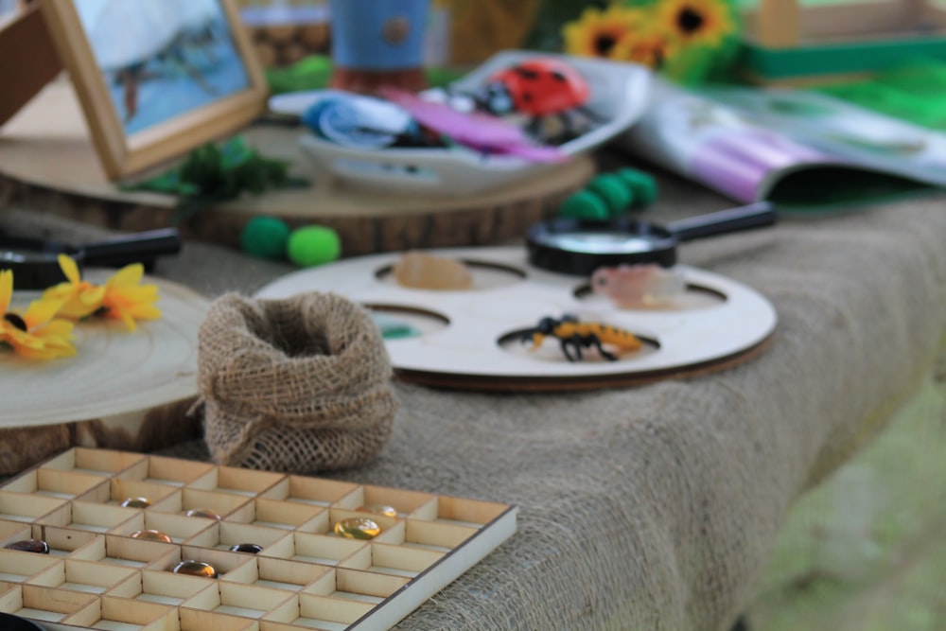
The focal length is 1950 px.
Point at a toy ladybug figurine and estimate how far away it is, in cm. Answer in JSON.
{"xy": [536, 93], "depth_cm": 139.3}
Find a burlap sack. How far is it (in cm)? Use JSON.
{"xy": [294, 382], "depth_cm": 87.8}
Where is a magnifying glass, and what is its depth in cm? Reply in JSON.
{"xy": [630, 239], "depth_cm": 119.0}
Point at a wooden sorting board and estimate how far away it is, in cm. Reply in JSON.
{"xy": [525, 300], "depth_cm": 110.6}
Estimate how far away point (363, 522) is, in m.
0.828
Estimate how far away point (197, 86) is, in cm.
133.6
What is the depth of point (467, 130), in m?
1.259
